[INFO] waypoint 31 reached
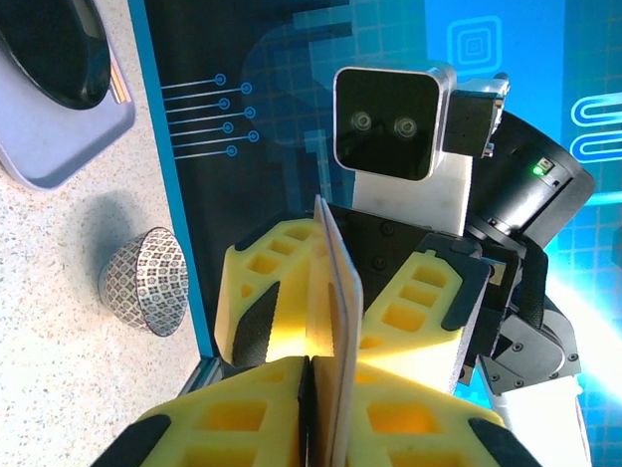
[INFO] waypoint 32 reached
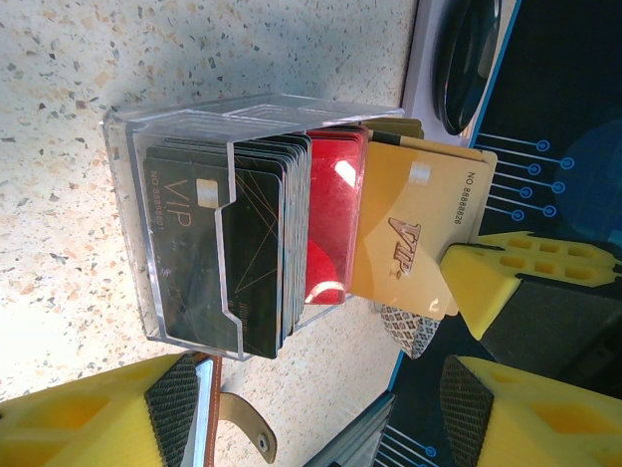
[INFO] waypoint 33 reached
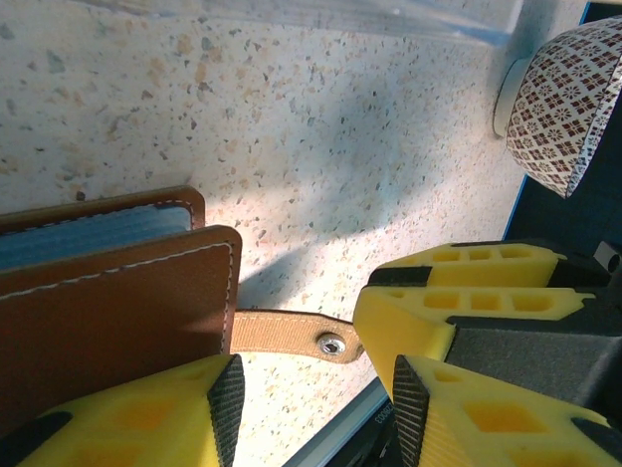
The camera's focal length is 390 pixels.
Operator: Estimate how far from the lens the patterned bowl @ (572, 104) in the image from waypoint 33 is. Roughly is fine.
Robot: Approximately 218 mm.
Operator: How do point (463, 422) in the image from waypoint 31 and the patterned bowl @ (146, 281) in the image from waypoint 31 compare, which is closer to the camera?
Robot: Point (463, 422) in the image from waypoint 31, by the look of it.
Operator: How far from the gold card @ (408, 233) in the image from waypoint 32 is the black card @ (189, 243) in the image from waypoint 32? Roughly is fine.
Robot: It's about 101 mm.
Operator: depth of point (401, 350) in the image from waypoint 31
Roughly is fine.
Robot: Maybe 97 mm.
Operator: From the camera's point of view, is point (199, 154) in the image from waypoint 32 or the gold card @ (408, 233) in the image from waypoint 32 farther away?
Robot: The gold card @ (408, 233) in the image from waypoint 32 is further away.
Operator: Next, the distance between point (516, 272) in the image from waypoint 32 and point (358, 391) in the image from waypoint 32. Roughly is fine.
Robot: Best guess: 399 mm.
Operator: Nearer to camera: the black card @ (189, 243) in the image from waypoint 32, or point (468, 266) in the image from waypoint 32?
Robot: The black card @ (189, 243) in the image from waypoint 32 is the nearer one.
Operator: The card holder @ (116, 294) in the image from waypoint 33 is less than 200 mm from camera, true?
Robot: Yes
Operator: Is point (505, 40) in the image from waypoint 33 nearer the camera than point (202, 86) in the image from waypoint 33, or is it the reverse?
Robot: Point (202, 86) in the image from waypoint 33 is closer to the camera.
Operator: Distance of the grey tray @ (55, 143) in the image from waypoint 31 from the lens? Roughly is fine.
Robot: 357 mm.
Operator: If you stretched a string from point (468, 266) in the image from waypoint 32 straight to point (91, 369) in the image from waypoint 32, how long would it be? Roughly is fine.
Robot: Just about 169 mm.
